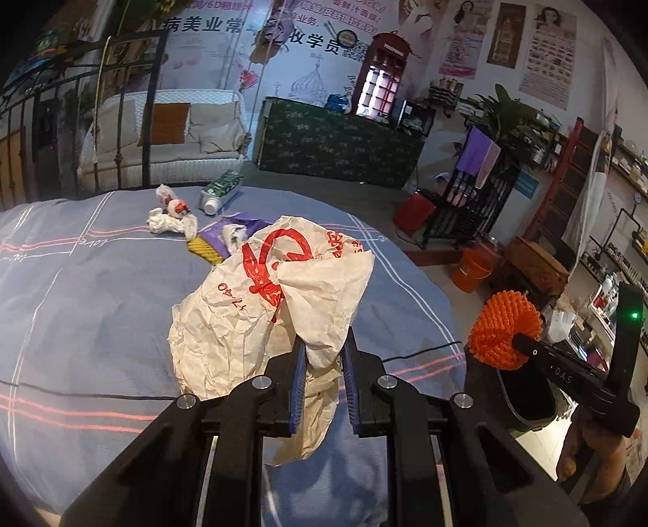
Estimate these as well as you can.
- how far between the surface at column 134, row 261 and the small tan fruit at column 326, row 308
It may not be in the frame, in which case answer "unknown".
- unknown
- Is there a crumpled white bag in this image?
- Yes.
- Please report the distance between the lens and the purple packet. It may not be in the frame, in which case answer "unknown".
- 1.1 feet.
